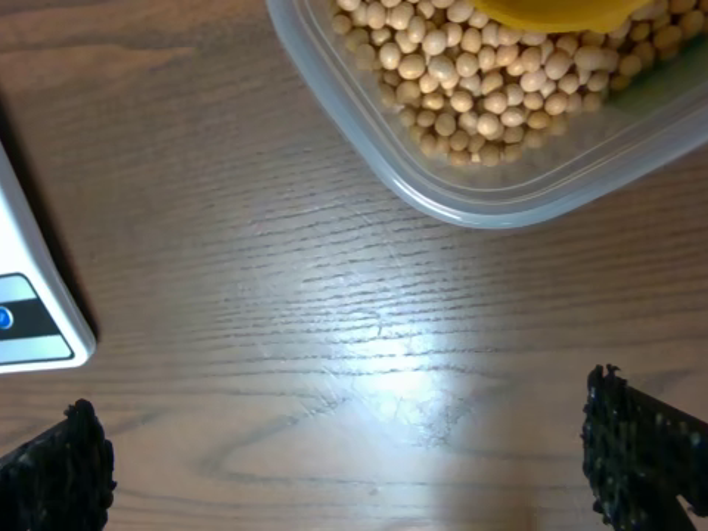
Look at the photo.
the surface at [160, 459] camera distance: 292 millimetres.
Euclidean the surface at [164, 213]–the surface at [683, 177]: 222 millimetres.
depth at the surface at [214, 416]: 272 millimetres.
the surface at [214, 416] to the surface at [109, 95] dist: 178 millimetres.
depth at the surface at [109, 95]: 204 millimetres.
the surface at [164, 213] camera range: 224 millimetres.
